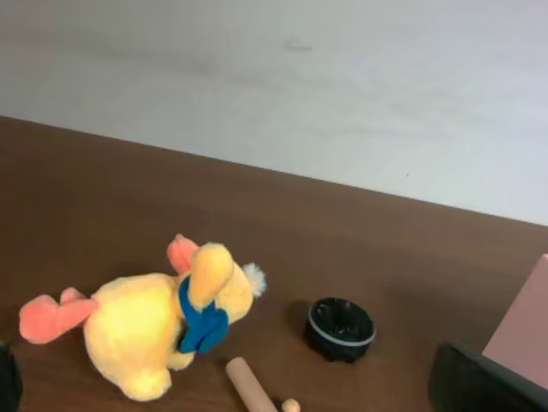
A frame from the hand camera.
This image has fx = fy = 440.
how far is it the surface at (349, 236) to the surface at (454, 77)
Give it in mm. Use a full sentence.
The segment joining the surface at (349, 236) and the surface at (454, 77) has a length of 243 millimetres.
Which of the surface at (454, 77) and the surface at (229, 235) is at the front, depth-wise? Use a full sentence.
Of the surface at (454, 77) and the surface at (229, 235), the lower depth value goes to the surface at (229, 235).
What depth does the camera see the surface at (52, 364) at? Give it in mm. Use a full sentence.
The surface at (52, 364) appears at a camera distance of 276 millimetres.
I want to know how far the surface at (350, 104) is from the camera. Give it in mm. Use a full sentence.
In camera coordinates, the surface at (350, 104) has a depth of 583 millimetres.
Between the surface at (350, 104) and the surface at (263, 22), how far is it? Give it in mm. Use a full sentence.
Taking depth into account, the surface at (263, 22) and the surface at (350, 104) are 152 millimetres apart.
